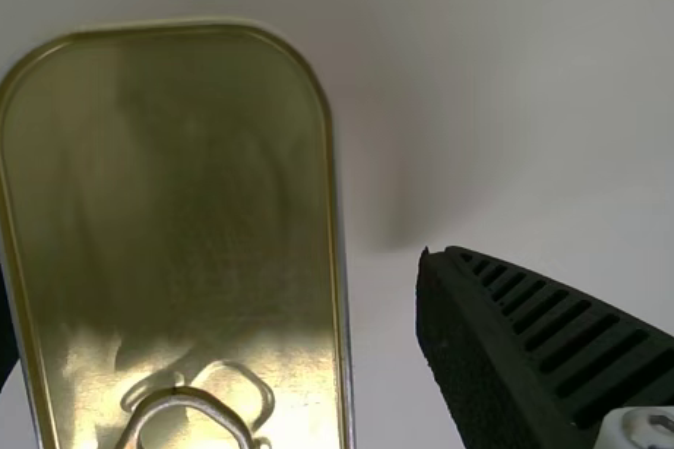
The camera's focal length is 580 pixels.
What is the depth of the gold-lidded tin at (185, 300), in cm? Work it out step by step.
Actual span ≈ 5.6 cm
Edge pixels: (13, 317), (343, 285)
Apparent span = √((343 - 13)² + (317 - 285)²) = 332 px
Depth = focal length × actual span / apparent span = 580 × 5.6 / 332 = 9.8 cm
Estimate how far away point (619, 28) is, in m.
0.14
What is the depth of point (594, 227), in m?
0.15
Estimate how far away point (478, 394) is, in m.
0.09
